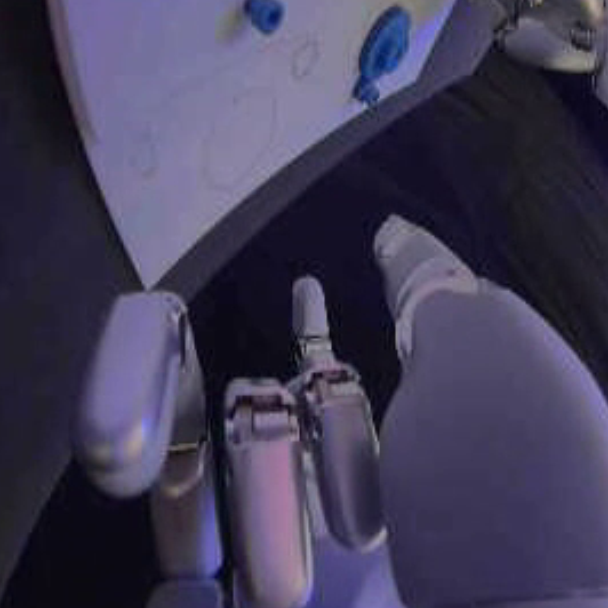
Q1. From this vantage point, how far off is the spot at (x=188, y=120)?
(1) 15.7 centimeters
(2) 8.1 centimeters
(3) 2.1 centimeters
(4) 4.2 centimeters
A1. 1

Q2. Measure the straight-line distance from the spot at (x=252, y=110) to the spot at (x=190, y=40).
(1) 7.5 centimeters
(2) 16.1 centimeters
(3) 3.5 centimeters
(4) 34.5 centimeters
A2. 1

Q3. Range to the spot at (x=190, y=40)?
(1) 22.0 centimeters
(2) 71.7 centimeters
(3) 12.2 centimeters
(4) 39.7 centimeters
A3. 3

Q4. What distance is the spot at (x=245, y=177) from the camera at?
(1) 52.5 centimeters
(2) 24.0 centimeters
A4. 2

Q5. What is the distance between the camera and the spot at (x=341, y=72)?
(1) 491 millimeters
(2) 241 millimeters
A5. 2

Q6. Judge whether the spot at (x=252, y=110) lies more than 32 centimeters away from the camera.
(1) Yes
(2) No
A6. 2

